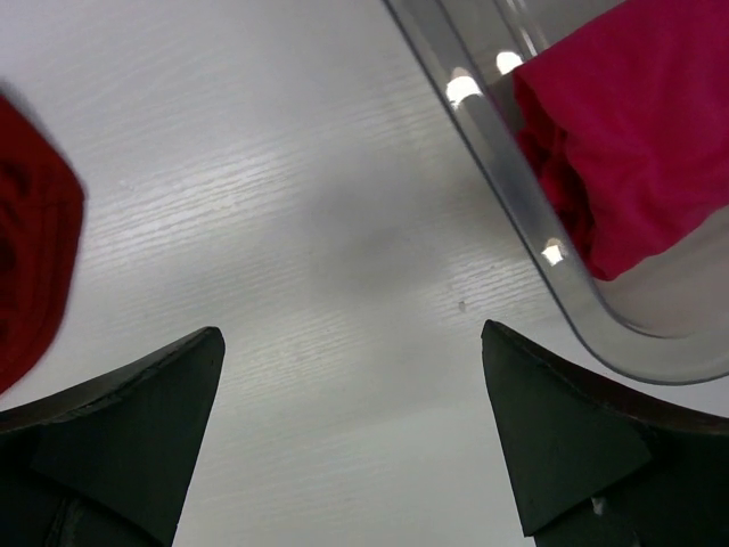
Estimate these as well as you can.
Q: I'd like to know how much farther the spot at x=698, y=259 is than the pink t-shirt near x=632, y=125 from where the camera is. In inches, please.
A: 2.9 inches.
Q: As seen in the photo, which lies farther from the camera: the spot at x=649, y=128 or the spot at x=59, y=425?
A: The spot at x=649, y=128.
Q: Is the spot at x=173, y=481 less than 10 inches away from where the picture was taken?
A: Yep.
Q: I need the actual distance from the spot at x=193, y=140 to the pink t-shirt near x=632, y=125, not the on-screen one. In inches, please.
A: 7.3 inches.
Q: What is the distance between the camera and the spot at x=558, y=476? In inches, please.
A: 3.6 inches.
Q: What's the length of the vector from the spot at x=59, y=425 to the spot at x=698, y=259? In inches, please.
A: 10.8 inches.
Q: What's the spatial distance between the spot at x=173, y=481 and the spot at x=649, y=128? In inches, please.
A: 7.3 inches.
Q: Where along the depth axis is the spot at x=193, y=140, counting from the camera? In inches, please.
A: 8.4 inches.
